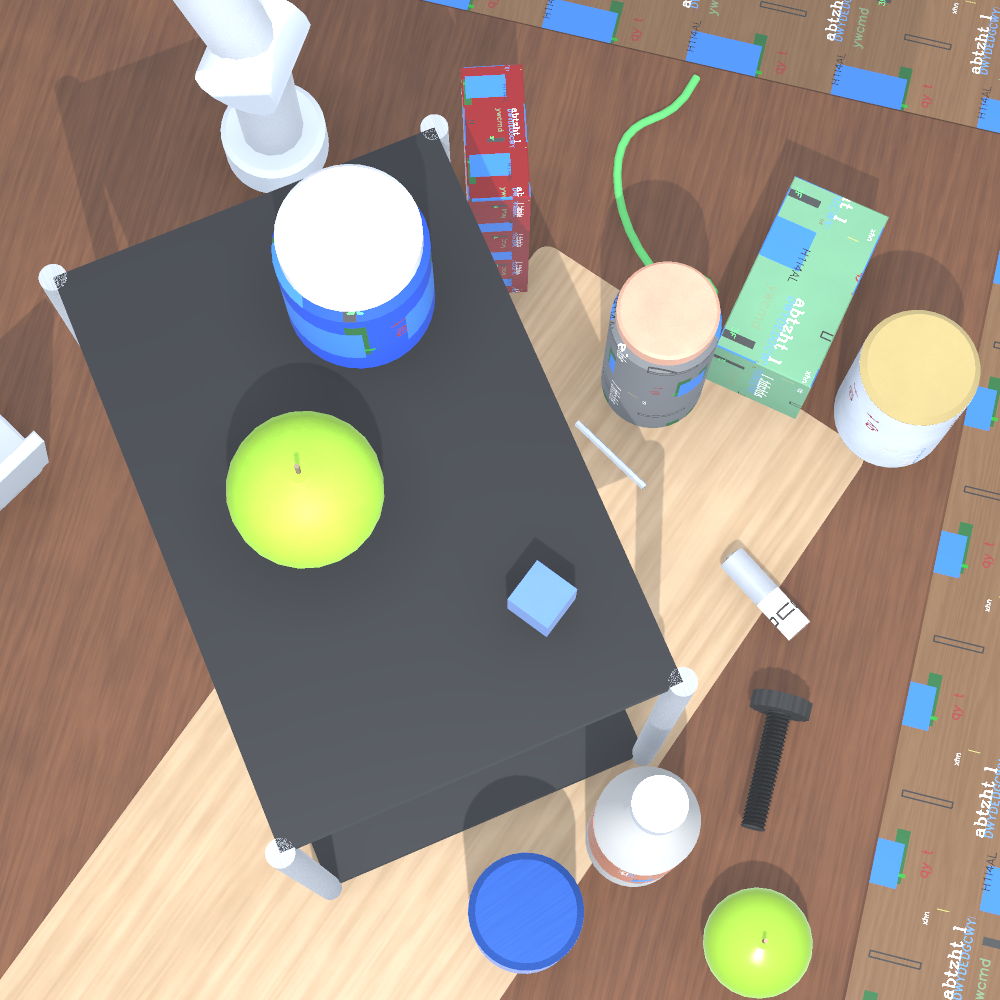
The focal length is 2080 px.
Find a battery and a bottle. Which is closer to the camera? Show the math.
Battery: at (765, 593), depth ≈ 132.9 cm
Bottle: at (642, 826), depth ≈ 108.4 cm
Depths: 108.4 < 132.9
Answer: bottle
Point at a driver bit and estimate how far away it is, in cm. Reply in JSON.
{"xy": [610, 454], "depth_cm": 136.5}
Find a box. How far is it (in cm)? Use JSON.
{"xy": [498, 165], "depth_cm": 123.6}
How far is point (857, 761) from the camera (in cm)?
132.2
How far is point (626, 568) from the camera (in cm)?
104.1
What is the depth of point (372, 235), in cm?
97.8
